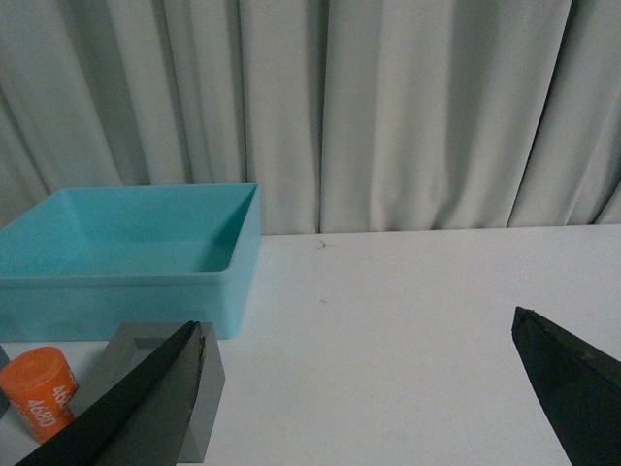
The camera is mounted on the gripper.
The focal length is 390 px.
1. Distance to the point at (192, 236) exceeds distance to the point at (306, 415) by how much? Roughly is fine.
27 cm.
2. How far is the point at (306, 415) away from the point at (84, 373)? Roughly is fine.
25 cm.
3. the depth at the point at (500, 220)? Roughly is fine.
66 cm.
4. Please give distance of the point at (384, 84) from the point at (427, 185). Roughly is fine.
18 cm.
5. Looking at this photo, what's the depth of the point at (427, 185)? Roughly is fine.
63 cm.
